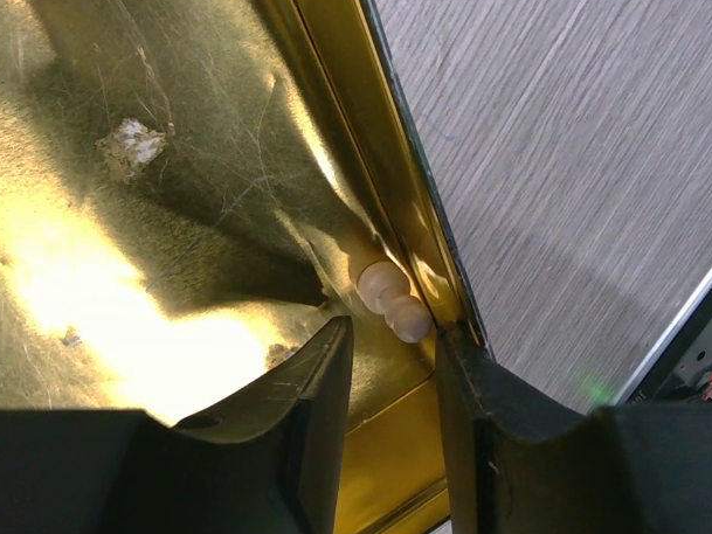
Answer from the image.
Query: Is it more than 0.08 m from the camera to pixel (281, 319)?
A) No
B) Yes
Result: B
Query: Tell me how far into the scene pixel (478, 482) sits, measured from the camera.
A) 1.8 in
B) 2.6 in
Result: B
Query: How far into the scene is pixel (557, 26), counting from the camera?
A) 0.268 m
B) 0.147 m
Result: B
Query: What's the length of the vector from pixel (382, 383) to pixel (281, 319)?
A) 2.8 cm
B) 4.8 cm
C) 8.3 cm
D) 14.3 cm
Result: B
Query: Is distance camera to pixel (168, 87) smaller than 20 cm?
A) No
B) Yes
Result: B
